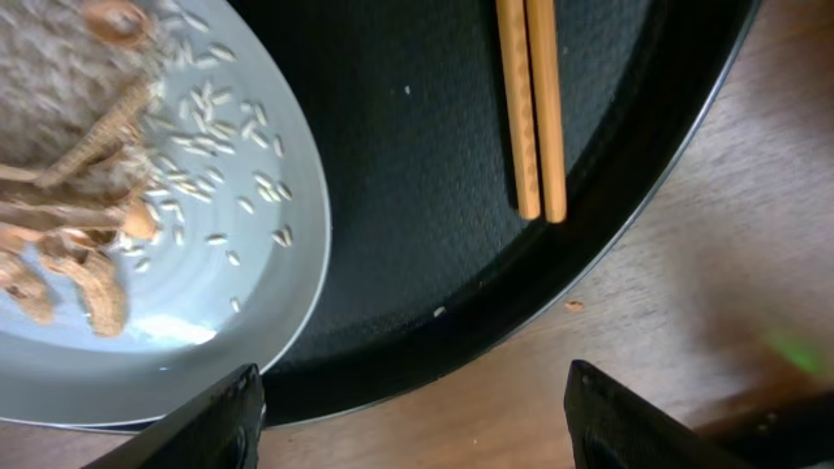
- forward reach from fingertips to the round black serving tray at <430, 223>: 8.6 centimeters
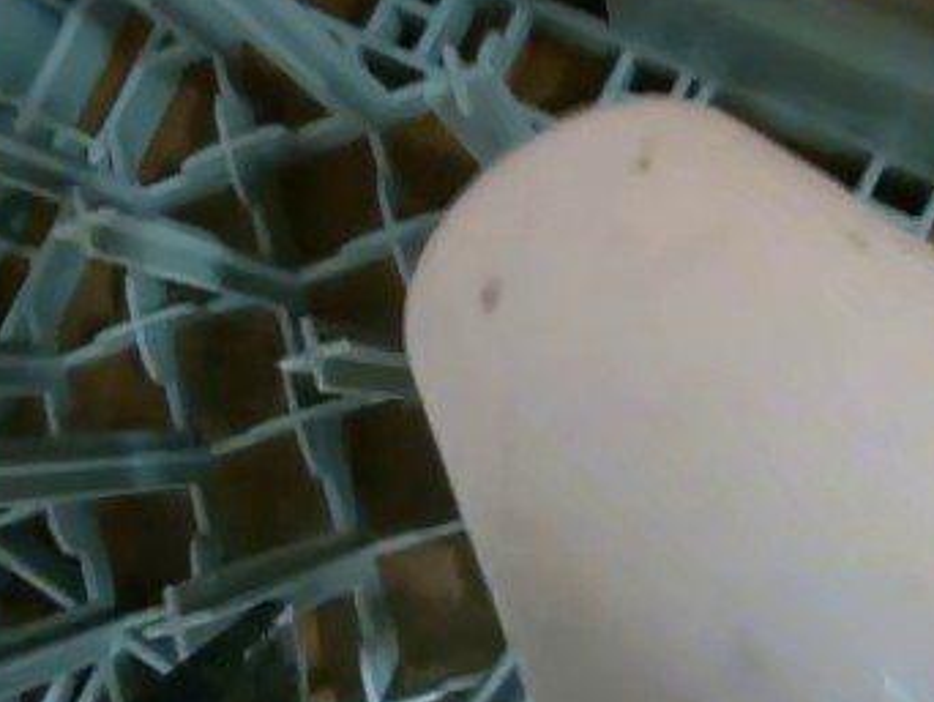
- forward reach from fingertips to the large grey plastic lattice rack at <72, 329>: 15.6 centimeters
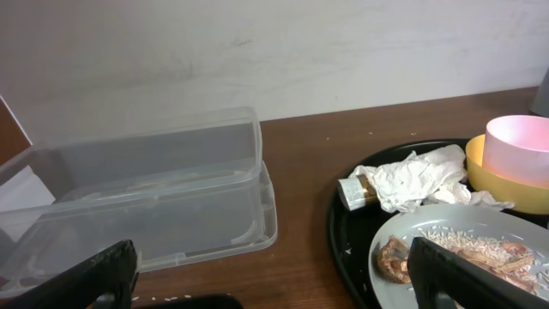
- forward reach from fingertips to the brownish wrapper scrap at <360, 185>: 21.2 centimeters
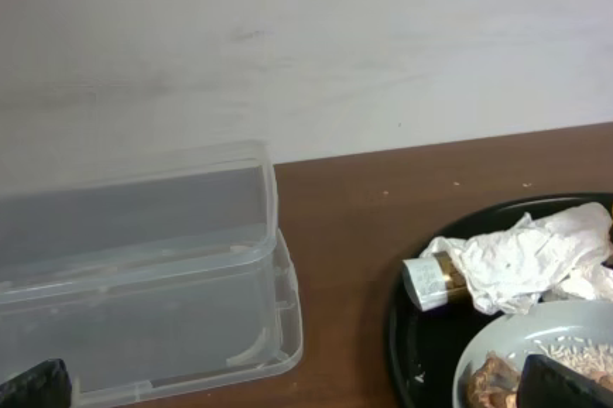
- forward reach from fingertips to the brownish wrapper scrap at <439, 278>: 20.7 centimeters
